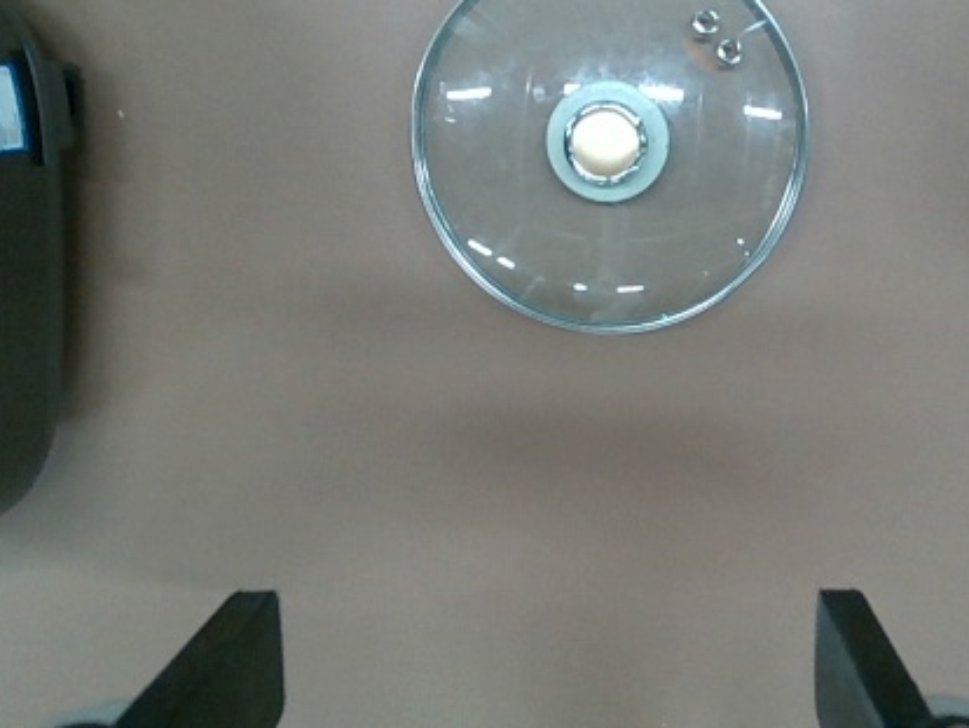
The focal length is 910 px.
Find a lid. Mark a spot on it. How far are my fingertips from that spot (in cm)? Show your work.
Where the fingertips would meet: at (551, 610), depth ≈ 16.4 cm
Lid: at (614, 122), depth ≈ 50.4 cm
Forward = object depth − fingertip depth = 50.4 − 16.4 = 34.0 cm
Right of the fingertips ≈ 1.3 cm
Down from the fingertips ≈ -14.2 cm
Straight-line distance = √(forward² + right² + down²) = √(34.0² + 1.3² + (-14.2)²) = 36.9 cm
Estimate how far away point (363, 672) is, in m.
0.625
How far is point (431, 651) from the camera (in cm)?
62.0
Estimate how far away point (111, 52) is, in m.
0.554
